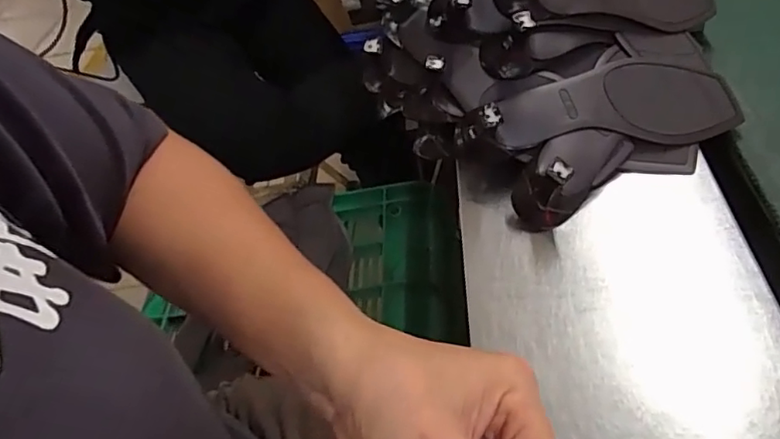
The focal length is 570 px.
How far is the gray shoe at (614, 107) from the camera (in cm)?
46.9
